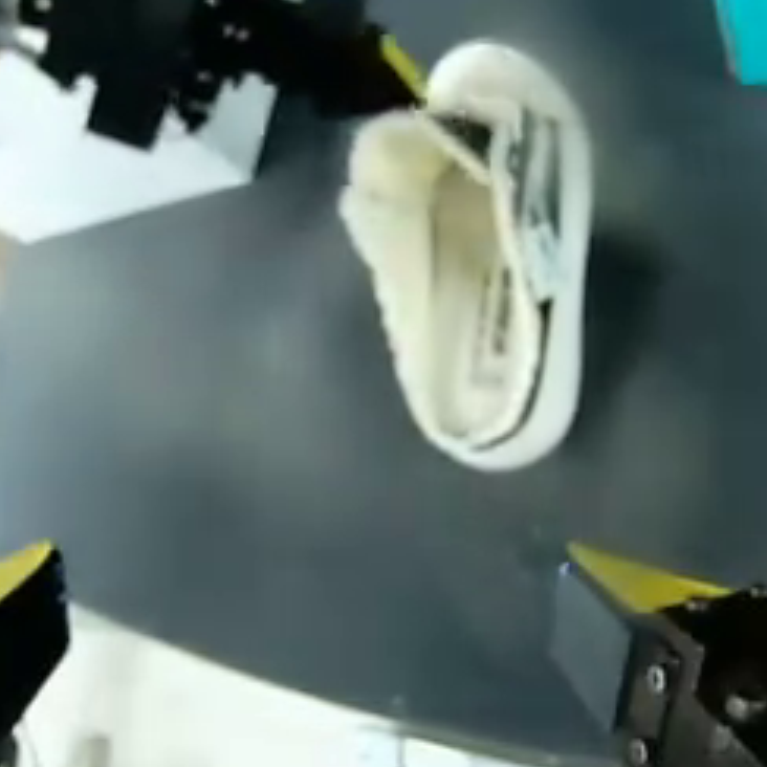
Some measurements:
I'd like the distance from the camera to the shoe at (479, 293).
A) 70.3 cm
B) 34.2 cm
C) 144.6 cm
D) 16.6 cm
B
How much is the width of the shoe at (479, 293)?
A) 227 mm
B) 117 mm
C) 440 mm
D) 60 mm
B
